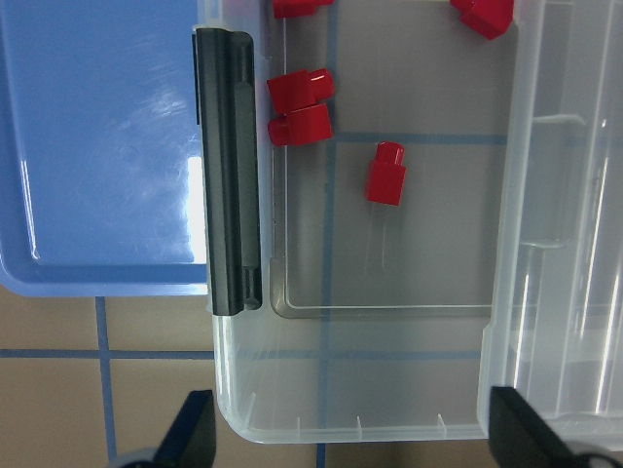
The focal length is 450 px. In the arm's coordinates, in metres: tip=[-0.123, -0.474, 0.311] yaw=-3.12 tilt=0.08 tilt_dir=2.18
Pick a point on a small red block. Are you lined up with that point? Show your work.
Small red block: at (386, 174)
Going straight down, the gripper lands at: (314, 237)
Gap right in the image ≈ 0.067 m
Gap up in the image ≈ 0.066 m
Image right, in the arm's axes = (cos(yaw), sin(yaw)) = (cos(-3.12), sin(-3.12)) = (-1.000, -0.022)
Image up, in the arm's axes = (-sin(yaw), cos(yaw)) = (0.022, -1.000)
Move = gap right * image right + gap up * image up = 0.067 * (-1.000, -0.022) + 0.066 * (0.022, -1.000) = (-0.066, -0.067) m
New position = tip + move = (-0.123, -0.474) + (-0.066, -0.067) = (-0.189, -0.541) m
Distance to move = sqrt((-0.066)^2 + (-0.067)^2) = 0.094 m
Lined up (within 0.02 m)? 0.094 >= 0.02, so no
